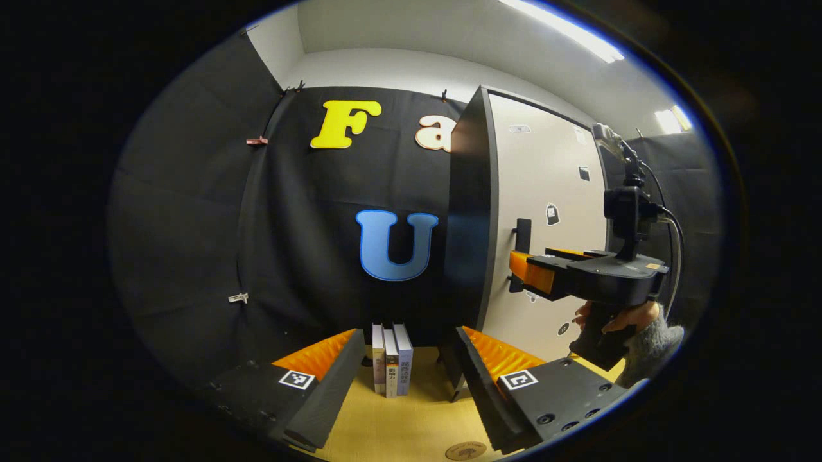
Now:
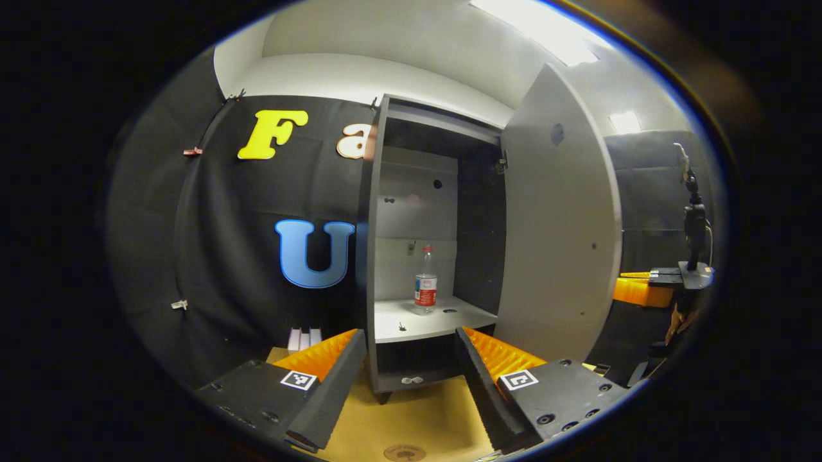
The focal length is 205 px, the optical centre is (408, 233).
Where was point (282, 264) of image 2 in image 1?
[362, 255]
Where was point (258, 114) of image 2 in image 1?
[326, 104]
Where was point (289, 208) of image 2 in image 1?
[371, 199]
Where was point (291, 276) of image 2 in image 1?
[371, 268]
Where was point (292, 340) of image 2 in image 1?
[376, 336]
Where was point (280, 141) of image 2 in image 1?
[355, 131]
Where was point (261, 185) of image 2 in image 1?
[338, 174]
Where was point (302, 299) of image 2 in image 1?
[382, 292]
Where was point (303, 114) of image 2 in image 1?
[375, 105]
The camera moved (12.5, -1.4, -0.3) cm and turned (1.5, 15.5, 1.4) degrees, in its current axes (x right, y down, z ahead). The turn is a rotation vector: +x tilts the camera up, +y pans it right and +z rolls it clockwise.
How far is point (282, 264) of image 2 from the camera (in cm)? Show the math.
Match in image 1: (362, 255)
Lens distortion: too large to triangulate
Depth by eye: about 69.0 cm
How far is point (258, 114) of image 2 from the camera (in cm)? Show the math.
Match in image 1: (326, 104)
Lens distortion: too large to triangulate
Depth by eye: about 63.0 cm
